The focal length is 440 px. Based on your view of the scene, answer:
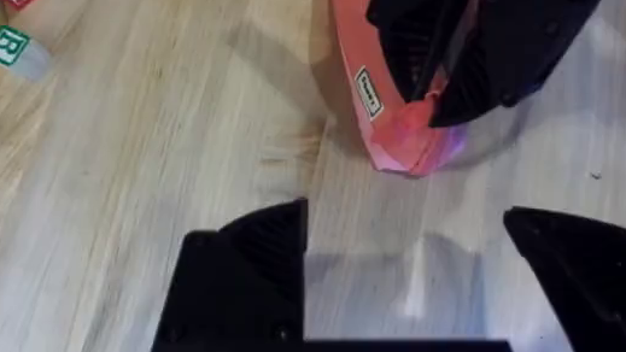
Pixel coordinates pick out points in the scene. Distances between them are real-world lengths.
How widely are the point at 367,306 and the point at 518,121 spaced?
0.644 ft

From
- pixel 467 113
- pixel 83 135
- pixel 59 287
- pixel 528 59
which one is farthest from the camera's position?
pixel 83 135

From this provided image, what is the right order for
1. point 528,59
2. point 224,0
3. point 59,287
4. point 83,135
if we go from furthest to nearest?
point 224,0
point 83,135
point 59,287
point 528,59

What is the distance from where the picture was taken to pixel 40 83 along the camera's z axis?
1.219 feet

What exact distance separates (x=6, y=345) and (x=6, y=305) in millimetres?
29

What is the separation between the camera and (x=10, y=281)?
1.091 ft

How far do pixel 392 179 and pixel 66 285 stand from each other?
266mm

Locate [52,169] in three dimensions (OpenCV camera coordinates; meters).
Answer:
(-0.211, -0.005, 0.354)

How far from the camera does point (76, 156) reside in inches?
14.04

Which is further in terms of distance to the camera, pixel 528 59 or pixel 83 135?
pixel 83 135

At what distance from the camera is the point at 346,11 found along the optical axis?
33.9cm

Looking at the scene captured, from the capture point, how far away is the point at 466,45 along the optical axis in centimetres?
22.6

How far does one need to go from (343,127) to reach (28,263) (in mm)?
269

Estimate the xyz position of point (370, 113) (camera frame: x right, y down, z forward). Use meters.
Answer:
(0.043, -0.046, 0.326)

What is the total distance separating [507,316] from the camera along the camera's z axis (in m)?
0.328

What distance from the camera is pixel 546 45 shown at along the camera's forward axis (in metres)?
0.198

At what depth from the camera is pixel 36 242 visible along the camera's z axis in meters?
0.340

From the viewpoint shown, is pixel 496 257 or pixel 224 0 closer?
pixel 496 257

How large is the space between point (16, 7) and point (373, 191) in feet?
1.129

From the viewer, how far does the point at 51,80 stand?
37.2cm

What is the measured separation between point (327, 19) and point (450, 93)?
179mm

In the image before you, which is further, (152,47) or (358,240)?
(152,47)

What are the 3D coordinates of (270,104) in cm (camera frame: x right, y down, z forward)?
(-3.5, -6.0, 36.8)
